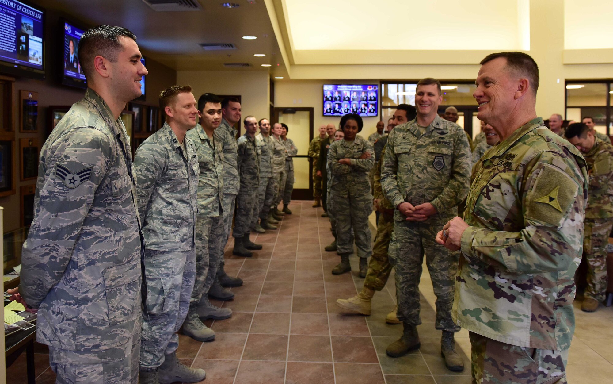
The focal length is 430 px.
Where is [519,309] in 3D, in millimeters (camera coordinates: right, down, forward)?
(692, 382, 1404)

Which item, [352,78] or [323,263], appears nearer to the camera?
[323,263]

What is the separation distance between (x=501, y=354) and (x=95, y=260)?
4.59ft

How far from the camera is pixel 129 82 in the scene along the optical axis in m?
1.62

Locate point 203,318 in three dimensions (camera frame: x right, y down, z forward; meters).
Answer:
(-0.84, 1.03, 3.52)

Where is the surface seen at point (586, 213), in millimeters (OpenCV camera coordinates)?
(2539, 199, 3924)

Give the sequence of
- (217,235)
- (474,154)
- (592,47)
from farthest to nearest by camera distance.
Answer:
(592,47) > (474,154) > (217,235)

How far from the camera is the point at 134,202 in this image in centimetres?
165

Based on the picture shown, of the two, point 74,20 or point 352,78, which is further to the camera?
point 352,78

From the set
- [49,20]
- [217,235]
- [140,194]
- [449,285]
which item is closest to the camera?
[140,194]

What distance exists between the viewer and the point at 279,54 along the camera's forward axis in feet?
23.8

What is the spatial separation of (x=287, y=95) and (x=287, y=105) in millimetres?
240

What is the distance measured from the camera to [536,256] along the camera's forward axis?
130 cm

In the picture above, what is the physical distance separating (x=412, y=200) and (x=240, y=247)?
10.7 ft

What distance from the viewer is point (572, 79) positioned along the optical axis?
959 cm

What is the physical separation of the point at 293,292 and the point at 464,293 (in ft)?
9.42

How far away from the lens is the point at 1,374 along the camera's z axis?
54.0 inches

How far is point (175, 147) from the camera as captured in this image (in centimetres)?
249

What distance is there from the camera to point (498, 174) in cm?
148

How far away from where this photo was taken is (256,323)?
11.4 feet

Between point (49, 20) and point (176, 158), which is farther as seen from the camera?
point (49, 20)

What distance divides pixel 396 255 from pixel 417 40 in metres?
9.00

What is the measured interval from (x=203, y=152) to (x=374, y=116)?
789 centimetres
